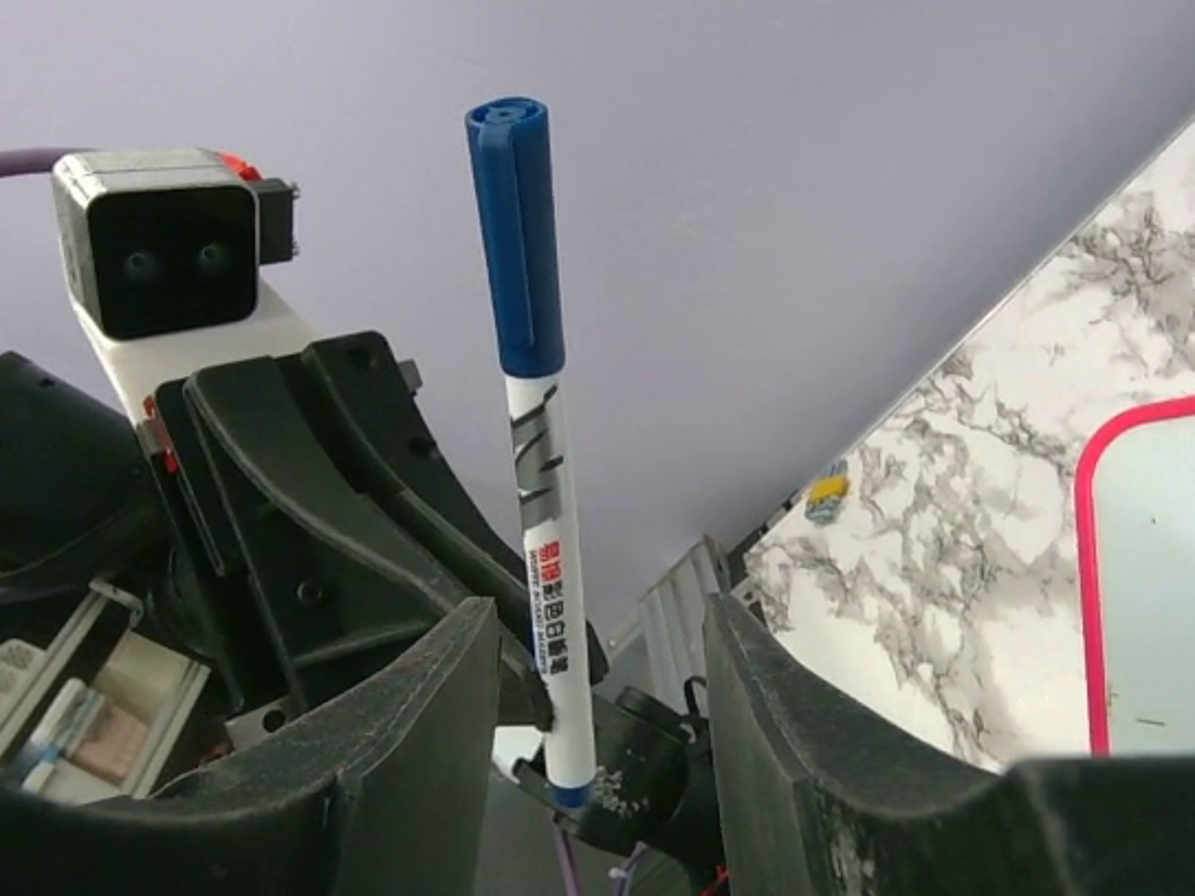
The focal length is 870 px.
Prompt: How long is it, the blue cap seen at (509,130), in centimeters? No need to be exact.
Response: Somewhere around 4 centimeters.

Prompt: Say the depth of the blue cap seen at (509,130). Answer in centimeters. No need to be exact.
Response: About 12 centimeters.

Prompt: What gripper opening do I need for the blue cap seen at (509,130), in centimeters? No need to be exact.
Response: 1 centimeter, roughly.

